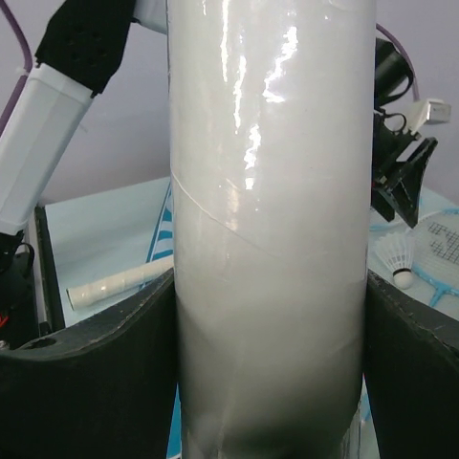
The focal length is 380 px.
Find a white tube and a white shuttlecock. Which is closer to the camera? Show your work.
White tube: at (273, 76), depth ~ 8.8 cm
White shuttlecock: at (394, 248), depth ~ 55.2 cm
Comparison: 8.8 < 55.2
Closer: white tube
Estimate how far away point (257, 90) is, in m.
0.09
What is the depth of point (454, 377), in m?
0.06
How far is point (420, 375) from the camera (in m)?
0.08
